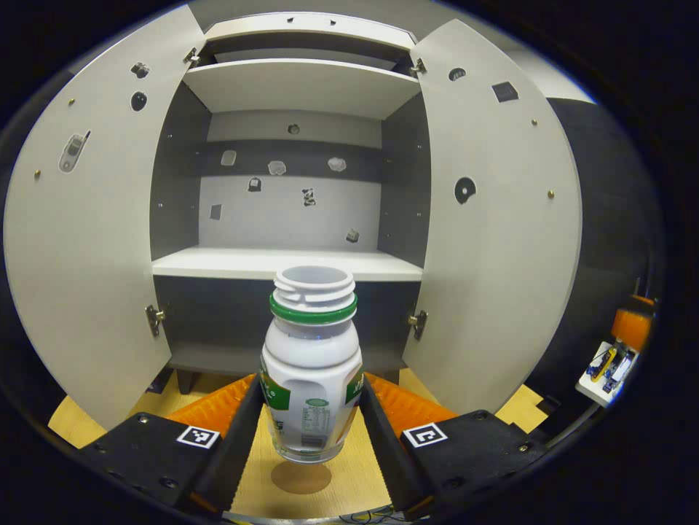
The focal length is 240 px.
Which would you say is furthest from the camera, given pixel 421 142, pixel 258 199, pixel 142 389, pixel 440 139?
pixel 258 199

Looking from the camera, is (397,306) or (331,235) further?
(331,235)

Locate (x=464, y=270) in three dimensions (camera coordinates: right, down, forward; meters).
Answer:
(0.158, 0.011, 0.294)

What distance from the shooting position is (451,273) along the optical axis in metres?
0.322

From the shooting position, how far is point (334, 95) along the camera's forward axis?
0.436 m

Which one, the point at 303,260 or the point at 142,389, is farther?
the point at 303,260

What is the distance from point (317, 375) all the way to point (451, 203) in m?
0.322

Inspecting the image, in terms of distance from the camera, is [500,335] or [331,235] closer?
[500,335]

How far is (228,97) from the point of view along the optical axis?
0.384 metres

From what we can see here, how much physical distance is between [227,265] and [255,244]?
0.865 feet

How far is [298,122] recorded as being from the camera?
526 mm

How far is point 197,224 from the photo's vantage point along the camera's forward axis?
515 millimetres

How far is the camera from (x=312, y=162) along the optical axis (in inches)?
22.37

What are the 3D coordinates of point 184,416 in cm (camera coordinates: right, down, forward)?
(-7.1, 8.1, 6.4)

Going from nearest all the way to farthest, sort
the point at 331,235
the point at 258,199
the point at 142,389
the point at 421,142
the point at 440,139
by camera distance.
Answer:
the point at 142,389 → the point at 440,139 → the point at 421,142 → the point at 258,199 → the point at 331,235

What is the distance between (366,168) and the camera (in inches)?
23.99

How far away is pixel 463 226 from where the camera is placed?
0.975 feet

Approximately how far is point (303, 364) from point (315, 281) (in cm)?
4.5

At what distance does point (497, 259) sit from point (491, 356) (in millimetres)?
131

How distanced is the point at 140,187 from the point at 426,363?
1.795ft

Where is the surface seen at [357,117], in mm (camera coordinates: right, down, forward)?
(39, -474, 563)

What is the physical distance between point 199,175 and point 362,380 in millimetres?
630

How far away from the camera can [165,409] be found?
0.273 meters
